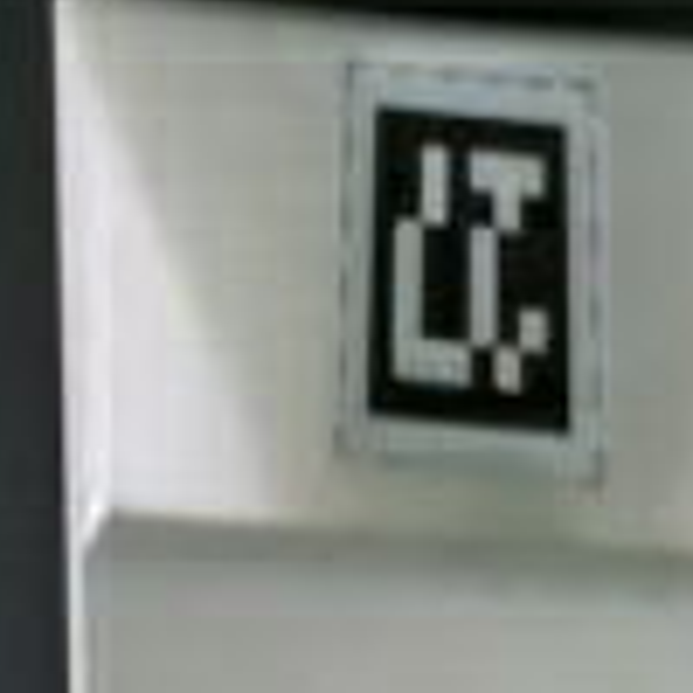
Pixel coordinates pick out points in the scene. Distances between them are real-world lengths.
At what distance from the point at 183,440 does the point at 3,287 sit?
29 millimetres

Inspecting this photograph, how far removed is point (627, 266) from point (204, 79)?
0.046 m

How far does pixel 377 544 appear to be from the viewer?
0.072 meters

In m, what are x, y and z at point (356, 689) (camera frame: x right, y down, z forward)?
(0.001, 0.012, 0.069)

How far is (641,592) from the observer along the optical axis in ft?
0.227

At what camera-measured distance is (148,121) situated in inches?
4.53

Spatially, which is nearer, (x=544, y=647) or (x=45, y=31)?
(x=544, y=647)

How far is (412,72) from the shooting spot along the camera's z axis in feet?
0.376

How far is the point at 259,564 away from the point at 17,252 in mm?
71

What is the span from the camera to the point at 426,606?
0.069 m

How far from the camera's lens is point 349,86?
115 millimetres

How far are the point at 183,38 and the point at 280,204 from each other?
1.4 cm

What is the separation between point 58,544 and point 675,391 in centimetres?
7.4

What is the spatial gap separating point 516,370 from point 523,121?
0.015m

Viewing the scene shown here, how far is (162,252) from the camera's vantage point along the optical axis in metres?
0.116

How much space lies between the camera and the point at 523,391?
0.379 feet

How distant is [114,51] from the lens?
0.376 feet

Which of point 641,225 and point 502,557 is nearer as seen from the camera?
point 502,557

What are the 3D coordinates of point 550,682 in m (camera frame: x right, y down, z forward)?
(0.013, 0.012, 0.069)

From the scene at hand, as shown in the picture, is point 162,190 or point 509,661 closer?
point 509,661

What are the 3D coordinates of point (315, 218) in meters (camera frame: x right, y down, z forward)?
(-0.003, -0.007, 0.115)
